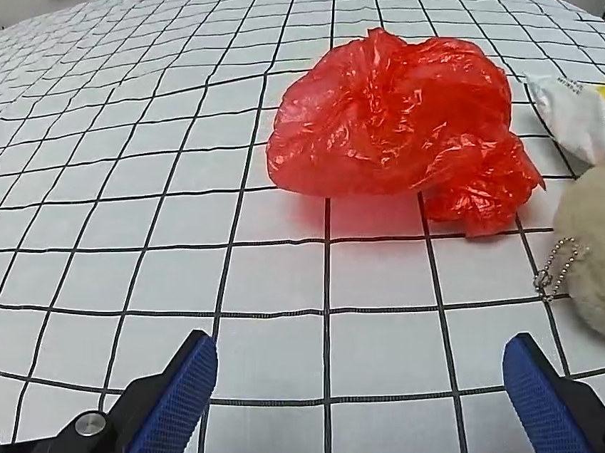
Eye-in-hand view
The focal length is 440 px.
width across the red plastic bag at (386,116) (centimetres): 11.1
